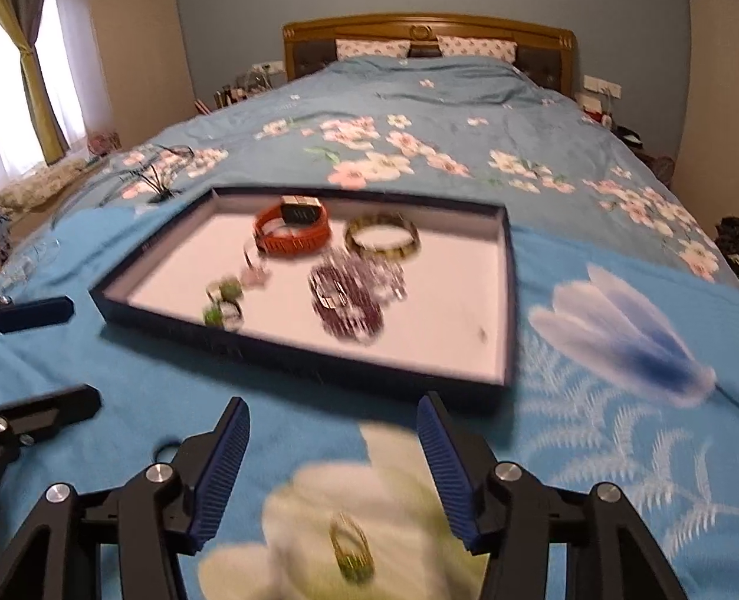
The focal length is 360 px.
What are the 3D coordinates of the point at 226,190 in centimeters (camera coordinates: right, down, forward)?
(-14.9, -11.9, 35.2)

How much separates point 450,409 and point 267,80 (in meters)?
2.68

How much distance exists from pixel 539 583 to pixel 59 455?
0.817 feet

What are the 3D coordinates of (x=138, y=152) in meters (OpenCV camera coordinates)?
(-0.766, -0.517, 0.975)

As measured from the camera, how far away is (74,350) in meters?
0.21

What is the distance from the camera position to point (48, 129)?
147.3 cm

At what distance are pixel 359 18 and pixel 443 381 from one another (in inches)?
92.29

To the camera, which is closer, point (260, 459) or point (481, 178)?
point (260, 459)

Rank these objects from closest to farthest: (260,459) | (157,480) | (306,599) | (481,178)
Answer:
(157,480) → (306,599) → (260,459) → (481,178)

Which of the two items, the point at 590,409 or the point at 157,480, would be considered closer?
the point at 157,480

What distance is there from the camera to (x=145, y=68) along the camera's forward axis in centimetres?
185.3

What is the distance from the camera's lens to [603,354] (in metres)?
0.20

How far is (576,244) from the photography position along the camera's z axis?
29.1 cm

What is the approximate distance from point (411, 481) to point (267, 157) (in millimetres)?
616

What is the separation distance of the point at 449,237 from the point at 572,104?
5.303 feet

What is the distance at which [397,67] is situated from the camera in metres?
1.60

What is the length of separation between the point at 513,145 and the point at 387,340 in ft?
2.75

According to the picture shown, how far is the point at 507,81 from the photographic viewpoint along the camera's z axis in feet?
4.68

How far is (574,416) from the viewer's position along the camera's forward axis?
0.17 m

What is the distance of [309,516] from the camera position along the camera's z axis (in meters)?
0.14

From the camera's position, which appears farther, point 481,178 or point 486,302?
point 481,178

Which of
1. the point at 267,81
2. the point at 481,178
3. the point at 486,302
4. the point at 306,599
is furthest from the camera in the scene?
the point at 267,81

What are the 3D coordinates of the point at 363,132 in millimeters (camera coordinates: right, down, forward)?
(-7, -365, 734)
